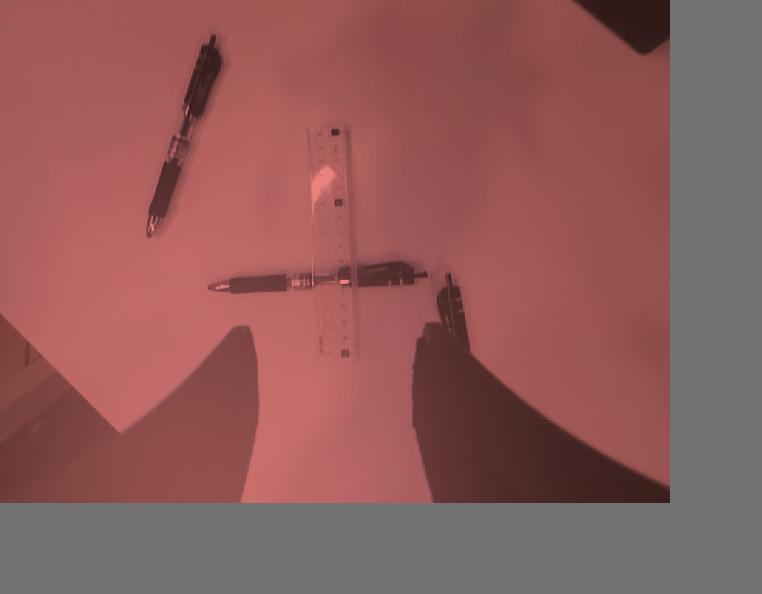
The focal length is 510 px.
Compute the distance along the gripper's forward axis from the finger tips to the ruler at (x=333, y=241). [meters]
0.210 m
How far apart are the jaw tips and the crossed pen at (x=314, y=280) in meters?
0.222 m
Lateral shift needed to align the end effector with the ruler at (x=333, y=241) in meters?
Right by 0.004 m
